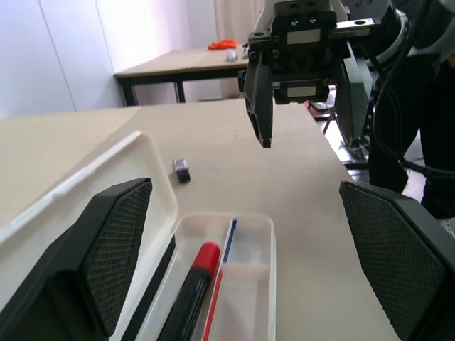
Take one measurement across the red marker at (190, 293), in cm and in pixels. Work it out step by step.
True span ≈ 1.7 cm
Edge pixels: (180, 289), (203, 298)
Span in pixels = √((203 − 180)² + (298 − 289)²) = 25 px
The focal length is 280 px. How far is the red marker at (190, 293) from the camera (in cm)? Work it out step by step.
Distance from the camera = focal length × true span / span in pixels = 280 × 1.7 / 25 = 19.0 cm
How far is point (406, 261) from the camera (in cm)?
6.6
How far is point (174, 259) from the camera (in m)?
0.238
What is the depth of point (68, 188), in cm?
15.0
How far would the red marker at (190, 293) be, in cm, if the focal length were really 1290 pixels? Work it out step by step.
Distance from the camera = focal length × true span / span in pixels = 1290 × 1.7 / 25 = 87.7 cm
